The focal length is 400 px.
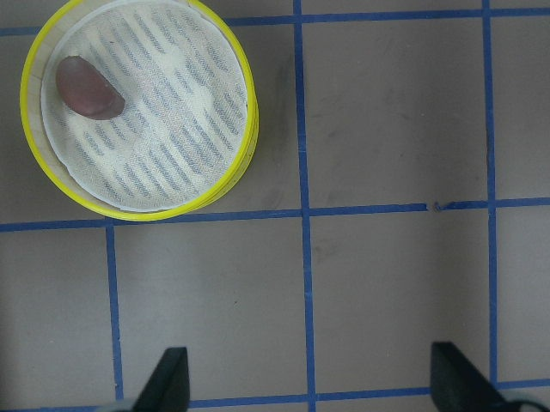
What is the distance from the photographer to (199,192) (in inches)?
15.98

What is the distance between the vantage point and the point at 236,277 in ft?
1.644

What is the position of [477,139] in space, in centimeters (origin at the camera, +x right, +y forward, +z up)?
(24.8, 50.0, 8.1)

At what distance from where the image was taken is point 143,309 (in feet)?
1.640

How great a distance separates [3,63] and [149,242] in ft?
0.917

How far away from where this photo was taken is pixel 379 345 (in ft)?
1.677

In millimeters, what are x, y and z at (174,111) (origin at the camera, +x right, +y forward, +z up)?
(-107, 403, 94)

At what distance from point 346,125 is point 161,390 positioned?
425mm

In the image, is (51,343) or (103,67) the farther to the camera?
(51,343)

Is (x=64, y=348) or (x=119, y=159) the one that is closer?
(x=119, y=159)

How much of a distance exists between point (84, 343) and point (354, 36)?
512 millimetres

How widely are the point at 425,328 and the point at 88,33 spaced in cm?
51.6

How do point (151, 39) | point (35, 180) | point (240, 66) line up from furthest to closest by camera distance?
point (35, 180), point (151, 39), point (240, 66)

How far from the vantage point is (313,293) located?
50.5cm

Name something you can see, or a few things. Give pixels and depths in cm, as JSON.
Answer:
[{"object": "two-tier yellow-rimmed steamer", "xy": [248, 112], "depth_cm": 37.2}, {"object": "dark reddish-brown bun", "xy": [88, 87], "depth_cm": 36.3}]

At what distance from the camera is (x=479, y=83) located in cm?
49.6

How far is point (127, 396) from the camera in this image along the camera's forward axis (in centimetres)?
50.6

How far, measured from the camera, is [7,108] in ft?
1.579
